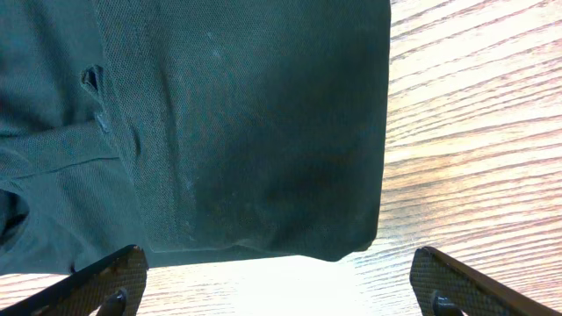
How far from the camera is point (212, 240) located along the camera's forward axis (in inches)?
6.83

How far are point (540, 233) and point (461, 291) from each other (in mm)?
168

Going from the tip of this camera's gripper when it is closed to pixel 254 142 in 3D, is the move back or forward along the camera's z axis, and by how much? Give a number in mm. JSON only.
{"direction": "forward", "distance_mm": 58}

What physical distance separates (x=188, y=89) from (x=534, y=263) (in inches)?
9.66

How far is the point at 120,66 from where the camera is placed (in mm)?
142

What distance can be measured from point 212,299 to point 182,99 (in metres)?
0.162

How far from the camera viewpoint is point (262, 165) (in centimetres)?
15.7

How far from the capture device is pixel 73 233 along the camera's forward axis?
209 millimetres

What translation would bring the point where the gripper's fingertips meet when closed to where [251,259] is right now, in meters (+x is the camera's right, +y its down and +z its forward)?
(-0.019, 0.039, 0.110)

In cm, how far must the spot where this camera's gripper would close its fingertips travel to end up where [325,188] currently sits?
7.6

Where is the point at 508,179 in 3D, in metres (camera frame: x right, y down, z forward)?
(0.143, 0.014, 0.175)

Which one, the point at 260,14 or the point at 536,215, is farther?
the point at 536,215

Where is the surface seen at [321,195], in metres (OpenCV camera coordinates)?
(0.025, 0.022, 0.165)

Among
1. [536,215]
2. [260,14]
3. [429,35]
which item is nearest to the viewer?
[260,14]

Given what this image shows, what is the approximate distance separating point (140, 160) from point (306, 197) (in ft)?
0.310

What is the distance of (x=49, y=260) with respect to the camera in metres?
0.219

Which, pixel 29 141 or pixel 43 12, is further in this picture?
pixel 29 141

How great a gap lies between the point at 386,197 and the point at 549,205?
0.326 ft

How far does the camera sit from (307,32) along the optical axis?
0.452 feet

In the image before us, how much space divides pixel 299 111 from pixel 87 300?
0.115 meters

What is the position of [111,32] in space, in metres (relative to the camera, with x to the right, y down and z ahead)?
(-0.082, -0.061, 0.138)

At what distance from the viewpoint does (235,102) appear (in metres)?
0.145

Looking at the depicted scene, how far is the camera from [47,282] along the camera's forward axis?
0.234 m

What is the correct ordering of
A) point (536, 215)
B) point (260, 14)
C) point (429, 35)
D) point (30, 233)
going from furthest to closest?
point (30, 233), point (536, 215), point (429, 35), point (260, 14)

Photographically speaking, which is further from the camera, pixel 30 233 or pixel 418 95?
pixel 30 233

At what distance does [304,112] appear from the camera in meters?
0.149

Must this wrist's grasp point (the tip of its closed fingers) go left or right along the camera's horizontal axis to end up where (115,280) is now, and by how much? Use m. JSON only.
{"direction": "left", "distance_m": 0.045}
